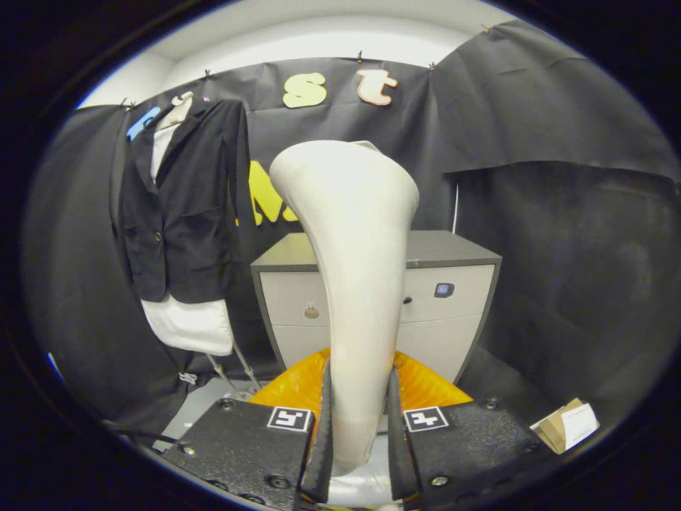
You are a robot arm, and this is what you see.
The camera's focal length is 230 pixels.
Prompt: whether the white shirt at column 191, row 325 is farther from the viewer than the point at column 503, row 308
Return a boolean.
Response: False

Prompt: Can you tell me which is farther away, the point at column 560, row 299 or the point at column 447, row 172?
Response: The point at column 447, row 172

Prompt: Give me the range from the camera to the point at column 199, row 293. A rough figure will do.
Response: 49 cm

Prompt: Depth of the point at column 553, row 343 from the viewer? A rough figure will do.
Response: 41 cm

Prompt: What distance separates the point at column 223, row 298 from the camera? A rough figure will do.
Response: 50 cm

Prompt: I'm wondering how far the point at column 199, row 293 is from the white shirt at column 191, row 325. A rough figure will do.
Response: 11 cm

